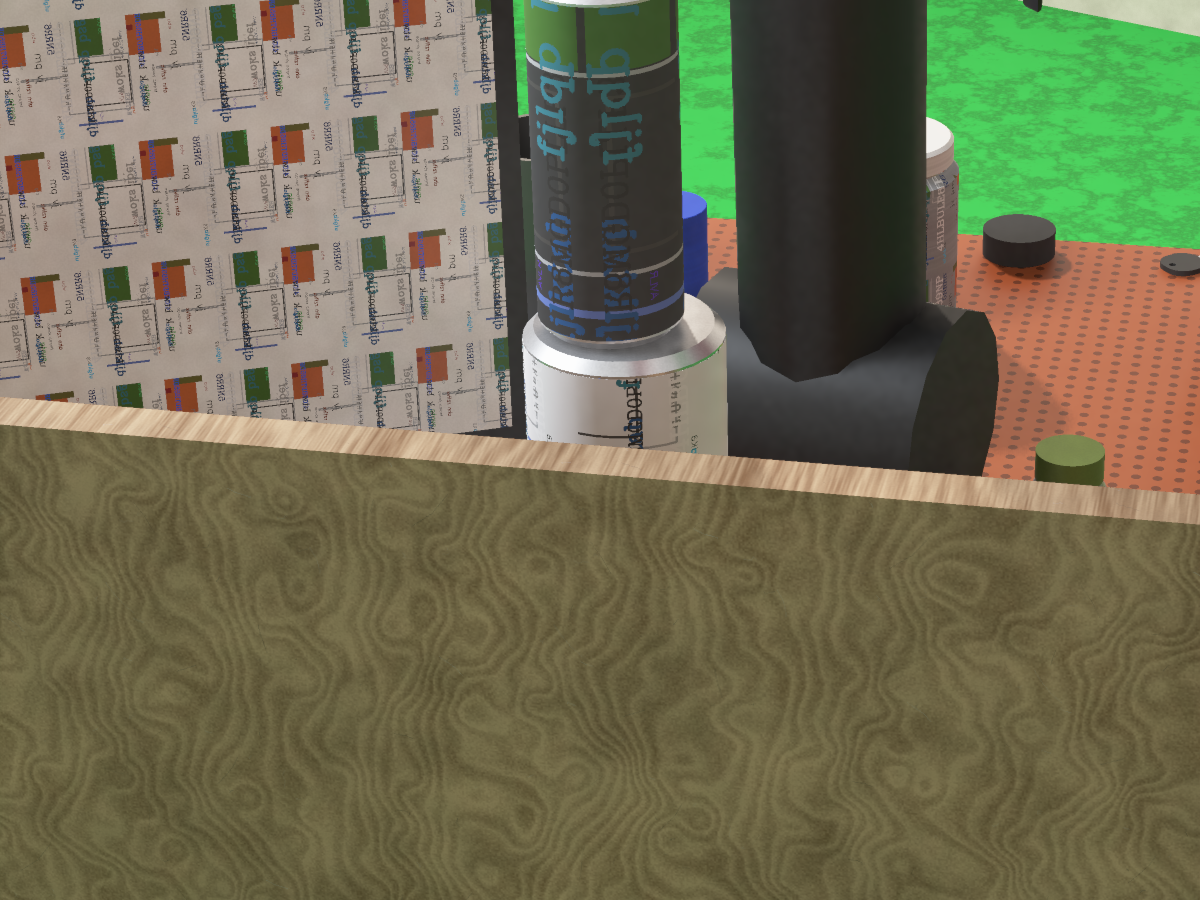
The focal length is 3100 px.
Not the pixel distance, the real one: how far is the surface at (648, 330) from the cap at (1019, 240)? In centimetres, please.
Answer: 71
Not the pixel distance, the real one: how far is the surface at (530, 298) from the surface at (847, 230)? In centimetres, please.
Answer: 46
Not the pixel distance, the real one: how far is the surface at (944, 271) from the surface at (335, 133)? In centimetres, please.
Answer: 54
Not the pixel distance, the real one: how far is the surface at (534, 306) from the surface at (768, 89)? In centimetres, please.
Answer: 47
Where along the depth axis is the cap at (1019, 240), counting from the camera? In centimetres, please.
Answer: 177
So which is further, the surface at (335, 133) or the surface at (530, 298)?
Answer: surface at (530, 298)
How far away does the surface at (768, 89) sit from the point where this was shot? In centimetres, please.
Answer: 126
How far away does the surface at (944, 271) sit from the point where this was shot? In centimetres, please.
Answer: 168
